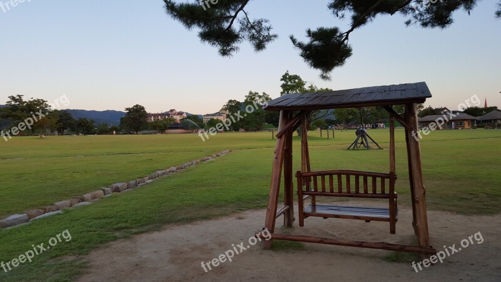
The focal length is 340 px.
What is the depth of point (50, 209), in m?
7.951
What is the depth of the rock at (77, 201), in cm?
887.5
